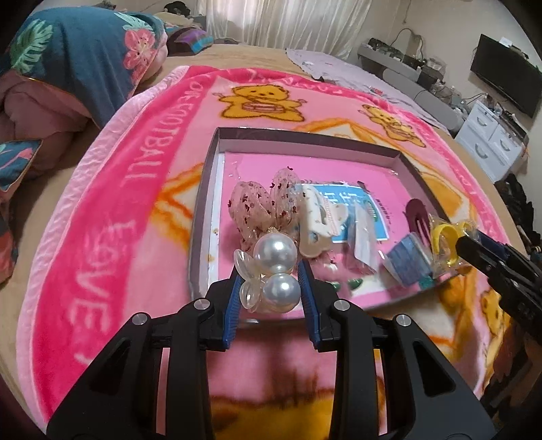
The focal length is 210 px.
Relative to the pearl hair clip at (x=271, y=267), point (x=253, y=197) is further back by 5.6 cm.
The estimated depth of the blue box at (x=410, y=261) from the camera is 15.2 cm.
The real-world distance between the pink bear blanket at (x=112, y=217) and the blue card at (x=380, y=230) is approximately 30.9 cm.
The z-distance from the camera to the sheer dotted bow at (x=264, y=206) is 17.5 cm.
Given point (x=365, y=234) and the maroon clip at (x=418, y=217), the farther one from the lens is the maroon clip at (x=418, y=217).
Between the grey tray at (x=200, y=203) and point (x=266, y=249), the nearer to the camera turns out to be point (x=266, y=249).
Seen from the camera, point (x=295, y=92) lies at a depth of 47.4 cm.
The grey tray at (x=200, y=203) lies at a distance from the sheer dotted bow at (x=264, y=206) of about 5.5 cm.
